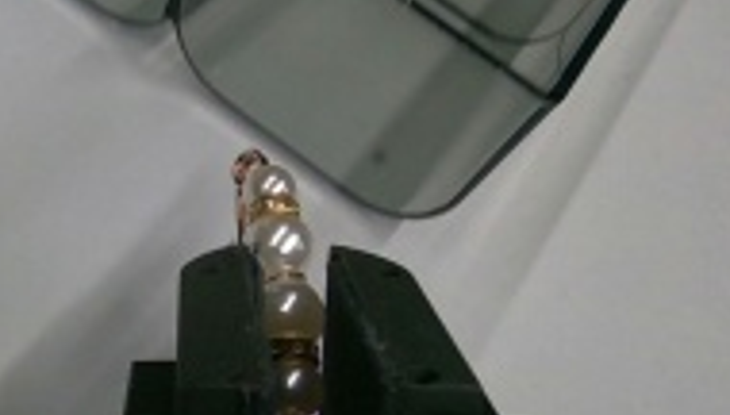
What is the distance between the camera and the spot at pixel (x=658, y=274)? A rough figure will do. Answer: Roughly 0.18 metres
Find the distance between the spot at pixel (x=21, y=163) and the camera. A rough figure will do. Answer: Roughly 0.14 metres
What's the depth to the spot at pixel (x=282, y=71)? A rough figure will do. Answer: Roughly 0.17 metres
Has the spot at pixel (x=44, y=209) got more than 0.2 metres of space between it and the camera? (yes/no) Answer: No
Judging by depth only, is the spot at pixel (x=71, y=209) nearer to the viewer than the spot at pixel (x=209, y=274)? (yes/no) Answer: No
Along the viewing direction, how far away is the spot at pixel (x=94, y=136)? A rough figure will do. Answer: Roughly 0.15 metres
